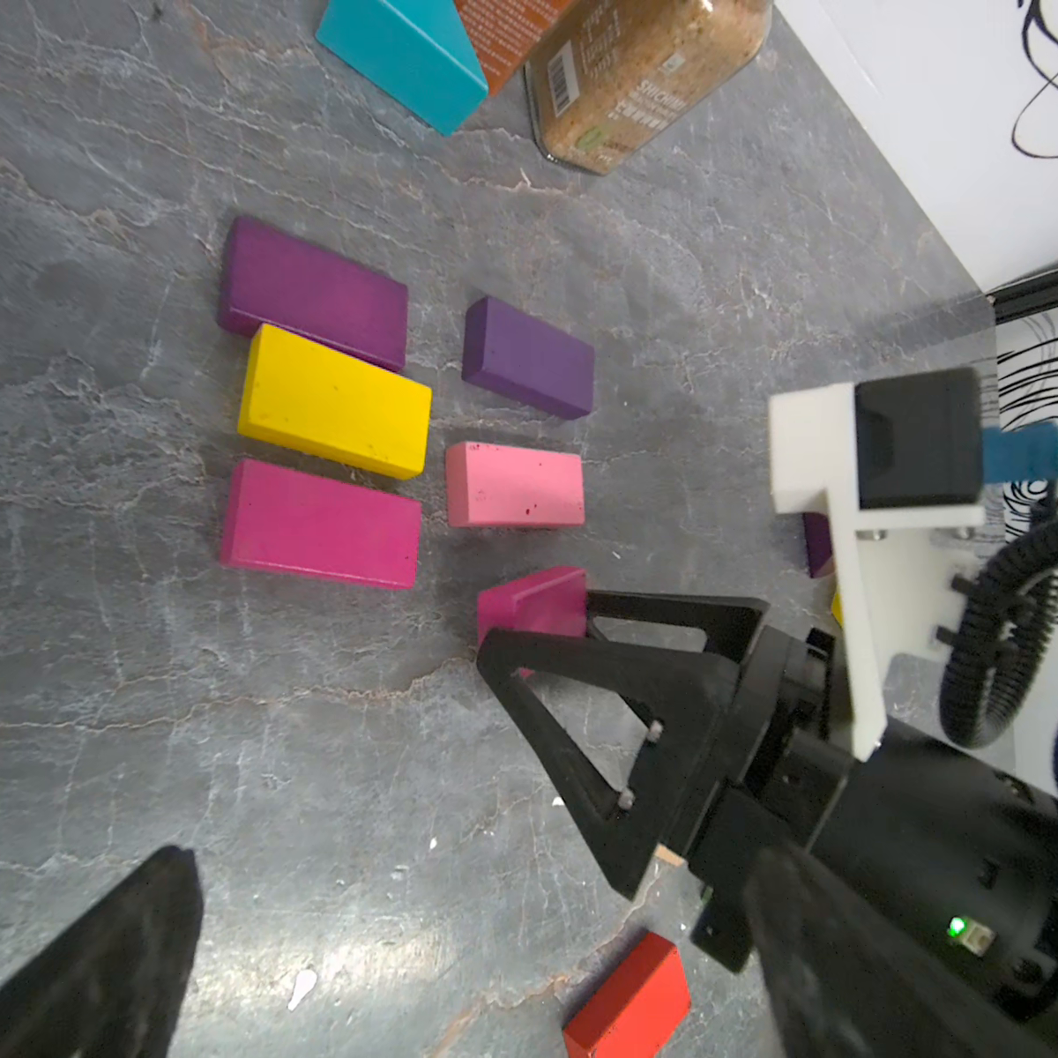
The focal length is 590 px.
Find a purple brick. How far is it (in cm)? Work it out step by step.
Pixel: (297, 288)
Edges: (224, 271), (407, 314)
Size in pixels = √((407 - 224)² + (314 - 271)²) = 188 px
Physical size ≈ 6.0 cm
Depth = focal length × physical size / size in pixels = 590 × 6.0 / 188 = 18.8 cm
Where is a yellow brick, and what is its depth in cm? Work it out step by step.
Pixel: (327, 406)
Edges: (247, 377), (427, 428)
Size in pixels = √((427 - 247)² + (428 - 377)²) = 187 px
Physical size ≈ 6.1 cm
Depth = focal length × physical size / size in pixels = 590 × 6.1 / 187 = 19.2 cm
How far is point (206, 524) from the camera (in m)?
0.178
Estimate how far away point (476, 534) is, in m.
0.236
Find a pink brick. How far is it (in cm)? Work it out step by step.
Pixel: (509, 487)
Edges: (515, 447), (515, 525)
Size in pixels = 525 - 447 = 78 px
Physical size ≈ 2.9 cm
Depth = focal length × physical size / size in pixels = 590 × 2.9 / 78 = 21.9 cm
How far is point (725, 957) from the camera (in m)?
0.150
